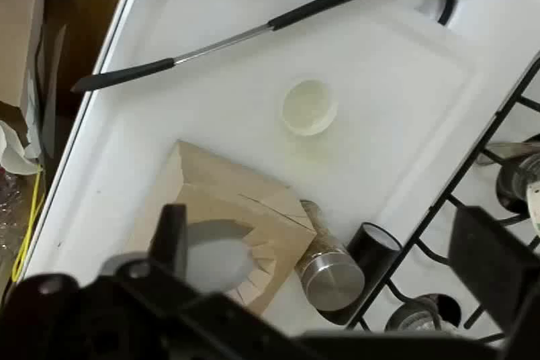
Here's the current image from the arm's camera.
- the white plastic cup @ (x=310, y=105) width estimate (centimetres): 4.6
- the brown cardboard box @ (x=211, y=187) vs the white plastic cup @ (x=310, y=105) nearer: brown cardboard box
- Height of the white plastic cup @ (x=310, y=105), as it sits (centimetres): 1.5
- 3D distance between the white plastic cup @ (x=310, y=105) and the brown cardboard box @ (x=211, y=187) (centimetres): 11.1
